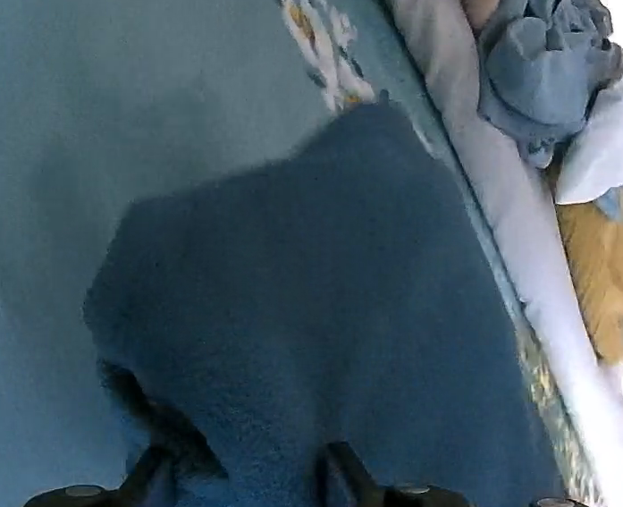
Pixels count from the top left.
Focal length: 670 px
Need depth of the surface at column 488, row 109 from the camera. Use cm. ~53.1 centimetres
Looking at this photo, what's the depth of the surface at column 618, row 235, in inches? ~28.0 inches
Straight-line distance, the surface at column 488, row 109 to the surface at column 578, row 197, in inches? ~6.0 inches
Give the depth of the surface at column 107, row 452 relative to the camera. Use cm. ~20.0 centimetres
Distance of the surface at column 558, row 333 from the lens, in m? ~0.663 metres
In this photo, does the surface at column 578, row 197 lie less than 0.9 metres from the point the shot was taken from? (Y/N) Y
